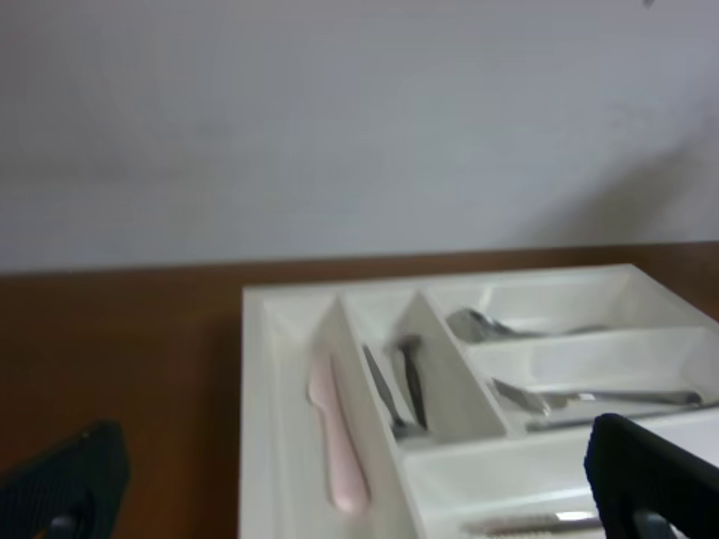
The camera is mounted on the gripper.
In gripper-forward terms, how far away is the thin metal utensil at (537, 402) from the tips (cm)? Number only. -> 25.0
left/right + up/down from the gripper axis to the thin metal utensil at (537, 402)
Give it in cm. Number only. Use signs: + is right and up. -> [+14.9, -20.9]
